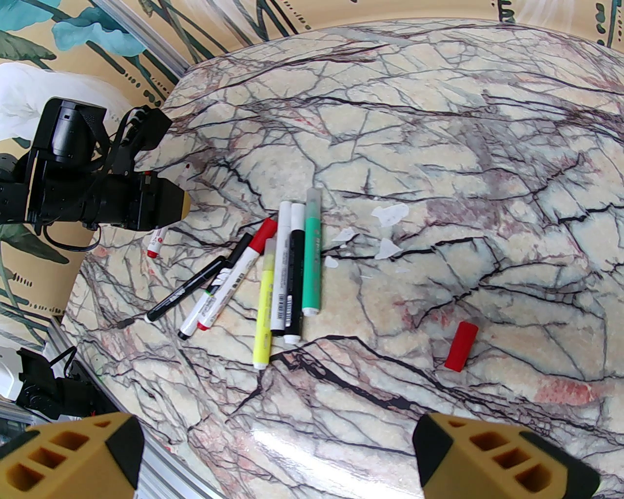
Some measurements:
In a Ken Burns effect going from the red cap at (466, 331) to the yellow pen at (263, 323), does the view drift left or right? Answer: left
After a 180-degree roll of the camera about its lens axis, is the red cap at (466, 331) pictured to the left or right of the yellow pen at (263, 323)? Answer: left
